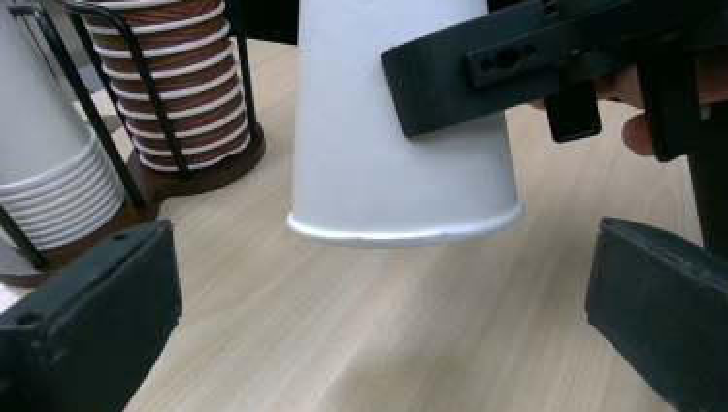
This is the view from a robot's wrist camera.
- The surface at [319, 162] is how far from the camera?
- ~4.4 inches
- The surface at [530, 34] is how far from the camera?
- ~3.4 inches
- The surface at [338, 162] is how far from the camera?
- ~4.2 inches
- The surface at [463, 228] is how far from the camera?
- ~4.2 inches
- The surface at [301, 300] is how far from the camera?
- ~8.9 inches
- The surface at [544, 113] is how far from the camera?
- ~14.3 inches
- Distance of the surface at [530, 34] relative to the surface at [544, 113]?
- ~12.1 inches
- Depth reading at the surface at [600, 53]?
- ~3.5 inches
